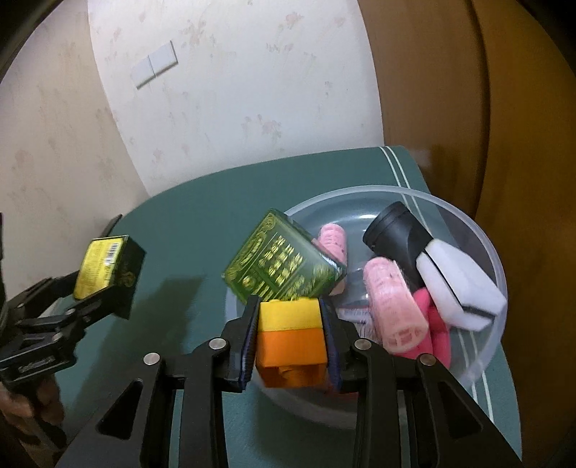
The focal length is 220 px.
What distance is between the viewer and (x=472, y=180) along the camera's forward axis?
0.170 meters

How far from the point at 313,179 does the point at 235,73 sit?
1.311 ft

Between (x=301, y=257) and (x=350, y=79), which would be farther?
(x=350, y=79)

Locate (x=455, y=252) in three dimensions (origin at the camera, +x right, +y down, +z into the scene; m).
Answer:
(0.105, 0.007, 0.112)

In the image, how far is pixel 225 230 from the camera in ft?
0.932

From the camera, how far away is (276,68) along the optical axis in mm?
417

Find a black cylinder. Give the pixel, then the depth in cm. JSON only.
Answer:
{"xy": [396, 230], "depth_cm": 15.2}

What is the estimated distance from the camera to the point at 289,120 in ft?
1.671

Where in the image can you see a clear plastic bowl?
(499, 274)

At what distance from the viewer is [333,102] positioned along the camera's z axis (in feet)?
1.520

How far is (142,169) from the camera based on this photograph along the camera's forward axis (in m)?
0.626

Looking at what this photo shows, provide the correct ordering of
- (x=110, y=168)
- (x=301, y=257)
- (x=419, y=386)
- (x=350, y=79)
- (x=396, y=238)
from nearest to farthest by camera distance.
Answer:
(x=419, y=386), (x=301, y=257), (x=396, y=238), (x=350, y=79), (x=110, y=168)

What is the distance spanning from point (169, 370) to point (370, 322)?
11.5 cm

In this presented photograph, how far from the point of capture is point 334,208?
22.6 cm

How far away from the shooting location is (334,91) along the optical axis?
1.453 ft

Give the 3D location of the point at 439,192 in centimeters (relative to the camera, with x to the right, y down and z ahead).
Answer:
(21.3, -7.0, 25.8)

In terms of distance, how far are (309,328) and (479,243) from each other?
6.23 inches

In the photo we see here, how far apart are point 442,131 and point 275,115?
1.366ft

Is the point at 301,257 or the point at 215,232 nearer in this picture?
the point at 301,257
